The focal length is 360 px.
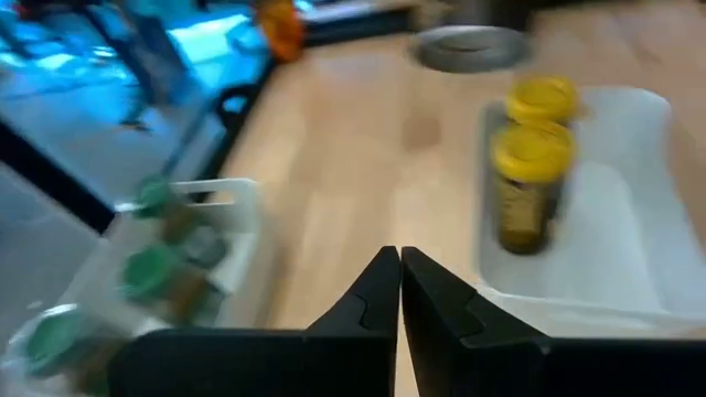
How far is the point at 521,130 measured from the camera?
241 millimetres

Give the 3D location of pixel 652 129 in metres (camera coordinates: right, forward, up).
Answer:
(0.236, 0.281, 0.058)

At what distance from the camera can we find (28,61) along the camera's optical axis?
3.359m

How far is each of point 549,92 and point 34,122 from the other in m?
3.940

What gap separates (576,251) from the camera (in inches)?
11.49

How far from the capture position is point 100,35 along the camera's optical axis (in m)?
2.305

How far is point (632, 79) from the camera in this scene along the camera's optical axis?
16.13 inches

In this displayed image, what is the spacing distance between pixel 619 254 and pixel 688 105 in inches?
8.37

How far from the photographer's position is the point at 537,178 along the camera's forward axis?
0.230 meters

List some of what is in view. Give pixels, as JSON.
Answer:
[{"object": "bowls", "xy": [472, 50]}]

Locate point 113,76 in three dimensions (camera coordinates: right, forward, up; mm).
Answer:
(-2145, 3114, 1107)

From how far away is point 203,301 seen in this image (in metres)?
0.277

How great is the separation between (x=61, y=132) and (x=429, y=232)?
340.6cm

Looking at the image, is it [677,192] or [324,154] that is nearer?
[677,192]

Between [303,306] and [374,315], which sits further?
[303,306]

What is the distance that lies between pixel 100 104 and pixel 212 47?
101.9cm

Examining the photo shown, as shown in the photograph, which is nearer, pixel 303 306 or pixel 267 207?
pixel 303 306

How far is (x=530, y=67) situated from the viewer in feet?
1.541
